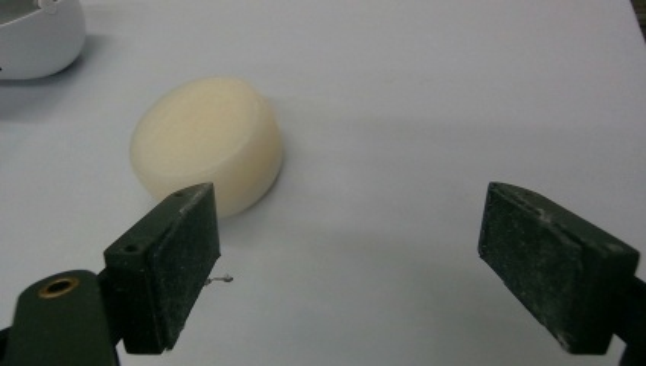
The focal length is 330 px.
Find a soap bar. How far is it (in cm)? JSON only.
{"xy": [207, 154], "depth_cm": 13.4}
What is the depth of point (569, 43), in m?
0.173
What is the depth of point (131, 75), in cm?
23.6
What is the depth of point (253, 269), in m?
0.143
